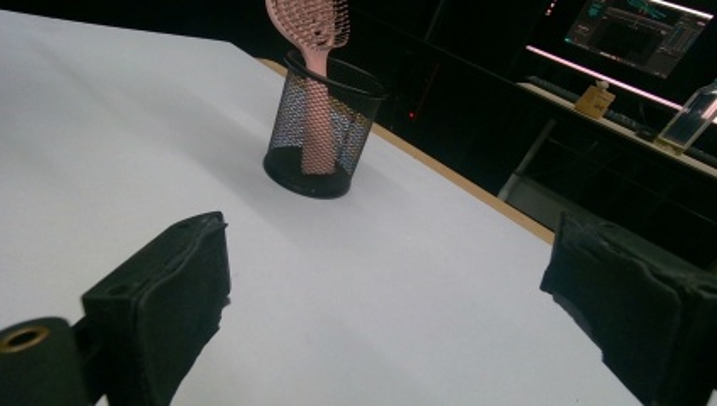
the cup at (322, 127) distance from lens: 0.285 m
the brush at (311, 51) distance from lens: 0.301 m
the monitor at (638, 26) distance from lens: 1.281 m
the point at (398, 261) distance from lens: 0.283 m
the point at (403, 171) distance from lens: 0.437 m
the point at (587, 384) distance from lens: 0.241 m
